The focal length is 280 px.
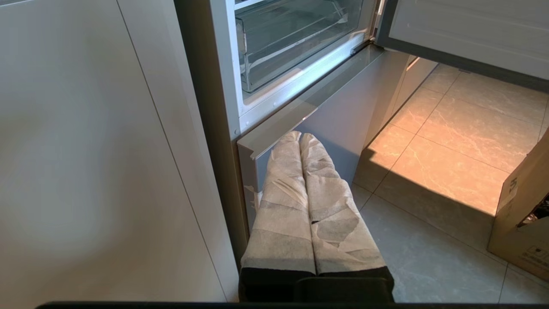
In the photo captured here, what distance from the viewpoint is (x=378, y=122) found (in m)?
1.414

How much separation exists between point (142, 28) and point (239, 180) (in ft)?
1.092

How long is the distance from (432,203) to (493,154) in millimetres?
578

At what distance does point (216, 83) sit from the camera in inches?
16.86

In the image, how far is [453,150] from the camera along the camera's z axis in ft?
5.225

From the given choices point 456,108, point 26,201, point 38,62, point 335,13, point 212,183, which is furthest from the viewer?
point 456,108

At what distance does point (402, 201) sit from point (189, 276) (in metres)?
1.090

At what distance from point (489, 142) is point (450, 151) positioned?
274 mm

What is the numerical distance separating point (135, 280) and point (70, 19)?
481 mm

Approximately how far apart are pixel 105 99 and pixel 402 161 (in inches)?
60.09

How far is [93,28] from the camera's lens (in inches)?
10.80

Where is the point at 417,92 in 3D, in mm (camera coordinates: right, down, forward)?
(1031, -462, 1993)

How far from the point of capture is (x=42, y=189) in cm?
33.5

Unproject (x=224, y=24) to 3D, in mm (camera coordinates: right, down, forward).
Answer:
(-67, -180, 376)

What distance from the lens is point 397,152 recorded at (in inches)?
62.85

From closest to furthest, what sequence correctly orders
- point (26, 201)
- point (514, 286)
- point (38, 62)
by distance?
point (38, 62)
point (26, 201)
point (514, 286)

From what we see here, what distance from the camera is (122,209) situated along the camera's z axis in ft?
1.386

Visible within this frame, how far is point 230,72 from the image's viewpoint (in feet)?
1.406

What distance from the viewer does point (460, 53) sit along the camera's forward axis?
0.659m

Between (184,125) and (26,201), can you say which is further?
(184,125)

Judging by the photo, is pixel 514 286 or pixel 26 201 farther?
pixel 514 286

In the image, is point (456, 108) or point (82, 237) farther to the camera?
point (456, 108)

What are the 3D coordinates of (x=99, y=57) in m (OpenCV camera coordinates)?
(-0.184, -0.105, 0.291)
